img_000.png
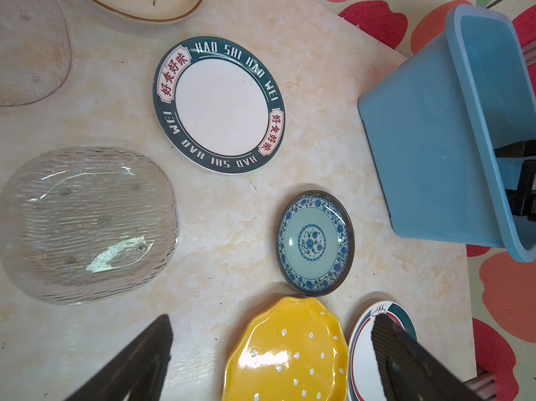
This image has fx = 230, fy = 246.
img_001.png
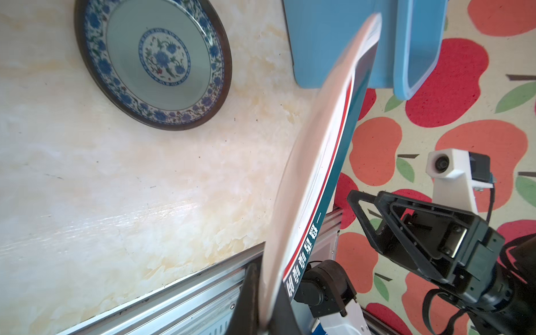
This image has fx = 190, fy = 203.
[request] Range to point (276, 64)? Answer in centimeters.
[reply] approximately 32.8 centimeters
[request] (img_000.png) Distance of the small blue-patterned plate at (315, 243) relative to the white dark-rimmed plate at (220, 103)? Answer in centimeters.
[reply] approximately 24.7 centimeters
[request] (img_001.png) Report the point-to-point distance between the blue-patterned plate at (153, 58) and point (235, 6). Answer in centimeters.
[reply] approximately 13.8 centimeters
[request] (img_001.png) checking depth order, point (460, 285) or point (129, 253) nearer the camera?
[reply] point (460, 285)
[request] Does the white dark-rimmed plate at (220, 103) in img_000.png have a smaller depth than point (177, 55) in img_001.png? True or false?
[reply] false
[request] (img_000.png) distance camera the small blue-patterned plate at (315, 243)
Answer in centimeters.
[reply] approximately 36.4 centimeters
